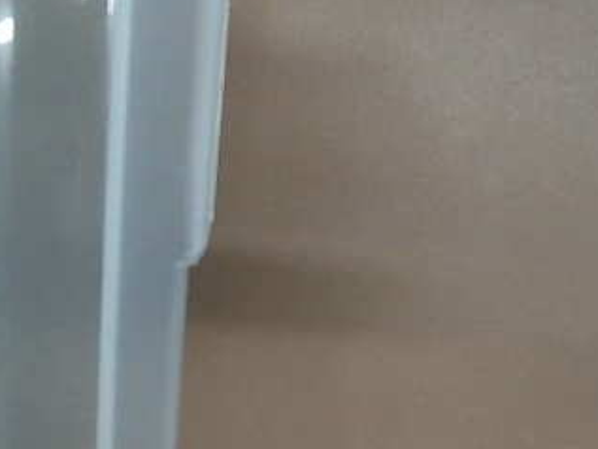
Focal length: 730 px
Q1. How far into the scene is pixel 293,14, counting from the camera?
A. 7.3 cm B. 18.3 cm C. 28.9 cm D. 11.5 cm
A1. C

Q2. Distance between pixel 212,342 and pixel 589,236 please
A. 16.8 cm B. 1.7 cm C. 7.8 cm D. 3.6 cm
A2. A

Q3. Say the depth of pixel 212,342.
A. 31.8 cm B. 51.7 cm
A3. A

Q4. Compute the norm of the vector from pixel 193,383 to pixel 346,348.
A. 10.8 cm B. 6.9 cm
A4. B

